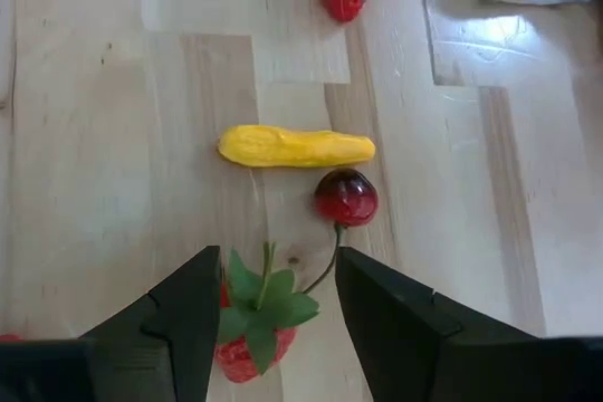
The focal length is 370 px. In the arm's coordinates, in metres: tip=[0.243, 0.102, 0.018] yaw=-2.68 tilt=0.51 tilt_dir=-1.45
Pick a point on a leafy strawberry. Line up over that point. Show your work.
Leafy strawberry: at (255, 328)
Going straight down, the gripper lands at: (265, 257)
Gap right in the image ≈ -0.009 m
Gap up in the image ≈ -0.020 m
Image right, in the arm's axes = (cos(yaw), sin(yaw)) = (cos(-2.68), sin(-2.68)) = (-0.895, -0.445)
Image up, in the arm's axes = (-sin(yaw), cos(yaw)) = (0.445, -0.895)
Move = gap right · image right + gap up · image up = -0.009 · (-0.895, -0.445) + (-0.020) · (0.445, -0.895) = (-0.001, 0.022) m
New position = tip + move = (0.243, 0.102) + (-0.001, 0.022) = (0.242, 0.124) m
Distance to move = √((-0.001)² + 0.022²) = 0.022 m
Lined up already (within 0.02 m)? 0.022 ≥ 0.02, so no
